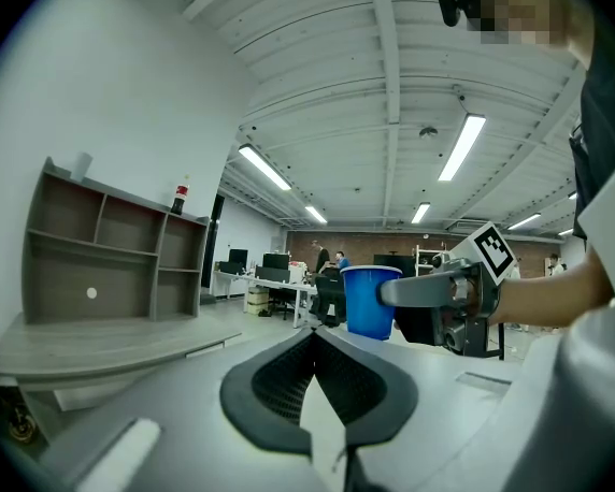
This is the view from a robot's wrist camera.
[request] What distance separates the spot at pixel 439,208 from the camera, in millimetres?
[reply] Approx. 3439 millimetres.
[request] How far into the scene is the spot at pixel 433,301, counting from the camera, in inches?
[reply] Approx. 5.4 inches.
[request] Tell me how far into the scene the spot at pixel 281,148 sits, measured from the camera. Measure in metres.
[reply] Approx. 2.439 metres.
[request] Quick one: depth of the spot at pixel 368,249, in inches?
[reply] Approx. 192.4 inches.
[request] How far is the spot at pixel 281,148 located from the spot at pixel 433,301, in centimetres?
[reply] Approx. 289.2 centimetres.
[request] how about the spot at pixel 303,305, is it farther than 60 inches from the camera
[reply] Yes.
